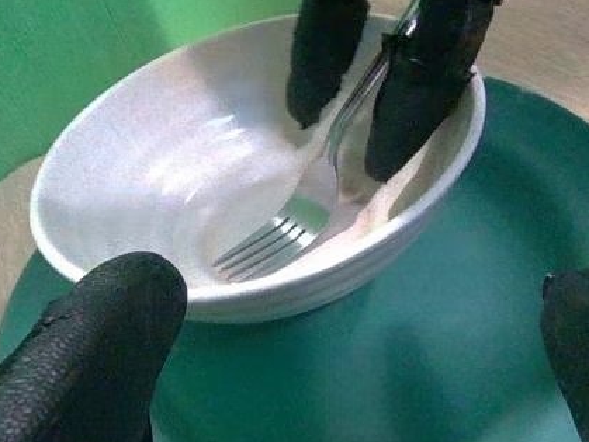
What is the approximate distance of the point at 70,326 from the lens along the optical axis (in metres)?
0.071

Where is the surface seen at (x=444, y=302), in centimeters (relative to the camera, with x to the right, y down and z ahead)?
(5.2, 2.8, 19.5)

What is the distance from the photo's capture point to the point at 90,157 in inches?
8.84

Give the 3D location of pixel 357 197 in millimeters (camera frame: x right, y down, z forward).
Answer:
(24, -9, 217)

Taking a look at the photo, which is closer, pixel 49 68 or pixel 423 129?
pixel 423 129

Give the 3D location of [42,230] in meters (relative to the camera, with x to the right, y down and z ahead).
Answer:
(-0.077, 0.003, 0.178)

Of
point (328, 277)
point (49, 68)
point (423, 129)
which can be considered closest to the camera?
point (328, 277)

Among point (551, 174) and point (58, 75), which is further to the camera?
point (58, 75)

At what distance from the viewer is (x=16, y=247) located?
299 mm

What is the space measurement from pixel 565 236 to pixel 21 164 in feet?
1.002

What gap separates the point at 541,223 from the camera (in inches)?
7.75

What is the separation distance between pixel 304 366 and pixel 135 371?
11.9 cm

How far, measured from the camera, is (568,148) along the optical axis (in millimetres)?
203

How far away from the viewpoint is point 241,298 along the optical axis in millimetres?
146

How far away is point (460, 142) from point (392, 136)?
27mm

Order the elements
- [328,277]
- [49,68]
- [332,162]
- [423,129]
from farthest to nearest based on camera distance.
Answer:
[49,68]
[332,162]
[423,129]
[328,277]

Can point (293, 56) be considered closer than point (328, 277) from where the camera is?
No

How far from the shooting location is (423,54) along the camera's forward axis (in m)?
0.172

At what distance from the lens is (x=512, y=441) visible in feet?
0.493

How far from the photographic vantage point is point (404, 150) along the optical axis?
0.632 feet

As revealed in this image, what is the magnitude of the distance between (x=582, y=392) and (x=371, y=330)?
112 mm

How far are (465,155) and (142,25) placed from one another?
0.831 feet

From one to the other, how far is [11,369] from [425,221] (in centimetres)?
12.3
